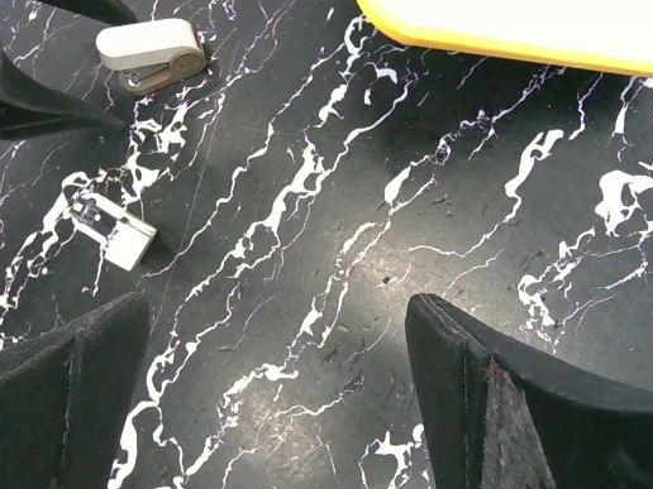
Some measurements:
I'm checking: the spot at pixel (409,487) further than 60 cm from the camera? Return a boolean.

False

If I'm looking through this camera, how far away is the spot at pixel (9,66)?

Depth: 24.9 cm.

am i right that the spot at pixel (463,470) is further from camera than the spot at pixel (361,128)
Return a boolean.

False

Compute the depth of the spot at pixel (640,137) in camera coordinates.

Close to 30.4 cm.

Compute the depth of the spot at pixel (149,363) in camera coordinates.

The depth is 31.7 cm.

